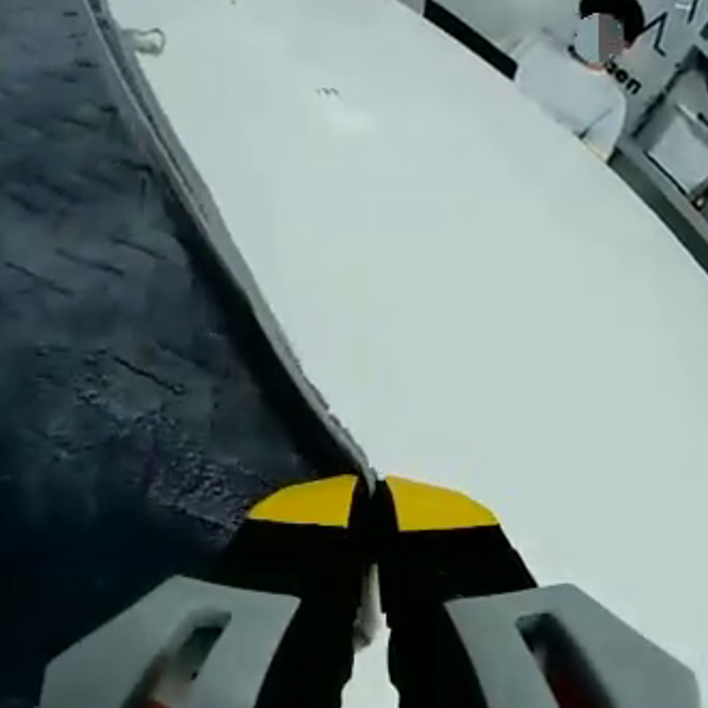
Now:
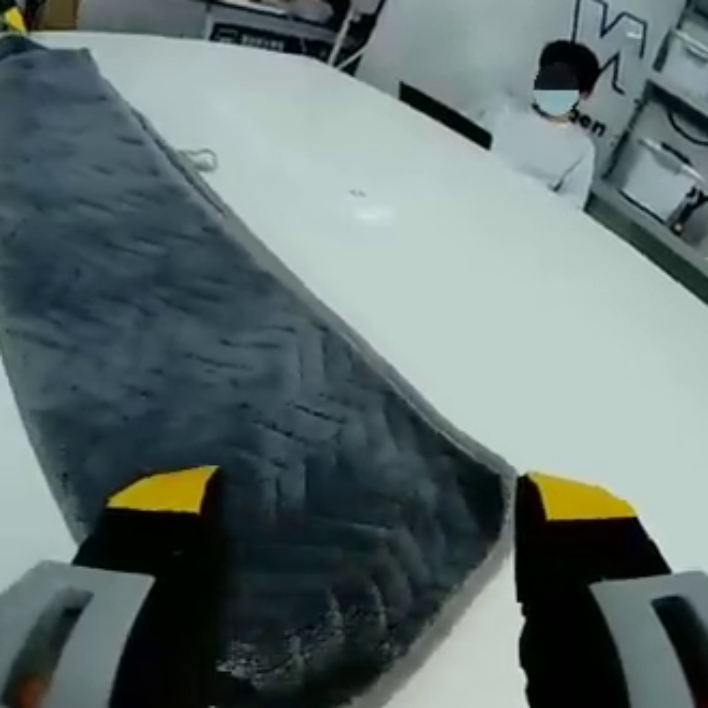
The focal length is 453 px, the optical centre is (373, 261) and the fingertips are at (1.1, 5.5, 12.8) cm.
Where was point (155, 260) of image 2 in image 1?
[25, 147]
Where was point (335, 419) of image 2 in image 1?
[170, 386]
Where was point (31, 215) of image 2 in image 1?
out of view
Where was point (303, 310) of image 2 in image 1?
[184, 226]
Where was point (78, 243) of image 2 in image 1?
out of view
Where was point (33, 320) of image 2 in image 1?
out of view
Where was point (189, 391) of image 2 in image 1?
out of view
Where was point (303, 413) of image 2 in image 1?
[123, 369]
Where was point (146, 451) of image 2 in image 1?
out of view
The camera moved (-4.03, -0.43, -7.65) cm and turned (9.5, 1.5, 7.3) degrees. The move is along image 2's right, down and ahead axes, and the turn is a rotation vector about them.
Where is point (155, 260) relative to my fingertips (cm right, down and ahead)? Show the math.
Match in image 1: (25, 147)
Lens distortion: too large to triangulate
Depth ~ 22.7 cm
Right of the camera ~ -11.9 cm
Down from the camera ~ 0.0 cm
Offset = (right, down, depth) - fingertips = (-11.9, 0.0, 22.7) - (1.1, 5.5, 12.8) = (-13.0, -5.5, 9.9) cm
Would the fingertips close on that exact spot? no
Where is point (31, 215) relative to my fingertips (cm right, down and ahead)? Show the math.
Match in image 1: out of view, so can't triangulate
Depth ~ 21.1 cm
Right of the camera ~ -20.3 cm
Down from the camera ~ -2.7 cm
Offset = (right, down, depth) - fingertips = (-20.3, -2.7, 21.1) - (1.1, 5.5, 12.8) = (-21.4, -8.2, 8.3) cm
Would the fingertips close on that exact spot? no
